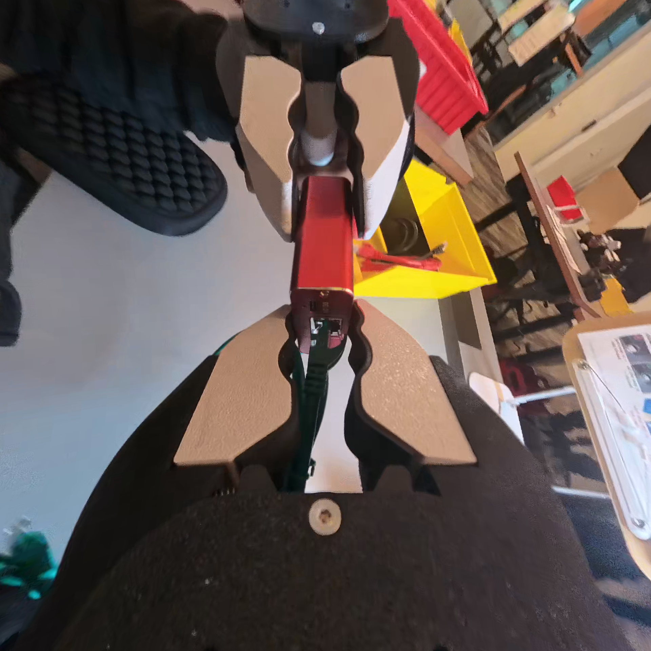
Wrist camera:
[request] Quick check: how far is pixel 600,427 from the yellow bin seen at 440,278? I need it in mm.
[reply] 285
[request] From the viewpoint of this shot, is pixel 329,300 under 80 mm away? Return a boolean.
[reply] false
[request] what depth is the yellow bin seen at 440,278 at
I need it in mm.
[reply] 389
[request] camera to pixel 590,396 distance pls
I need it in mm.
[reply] 374
